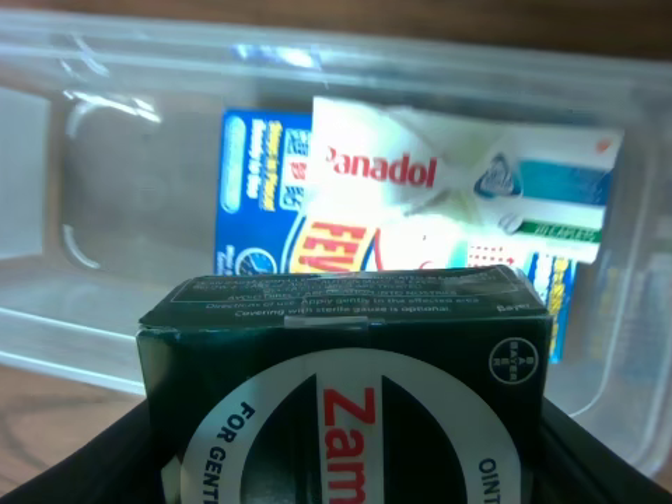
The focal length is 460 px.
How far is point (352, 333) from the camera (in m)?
0.067
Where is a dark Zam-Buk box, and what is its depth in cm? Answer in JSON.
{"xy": [345, 384], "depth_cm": 6.8}
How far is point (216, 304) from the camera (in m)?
0.076
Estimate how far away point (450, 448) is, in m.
0.071
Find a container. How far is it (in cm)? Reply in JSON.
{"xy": [83, 98], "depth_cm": 26.9}
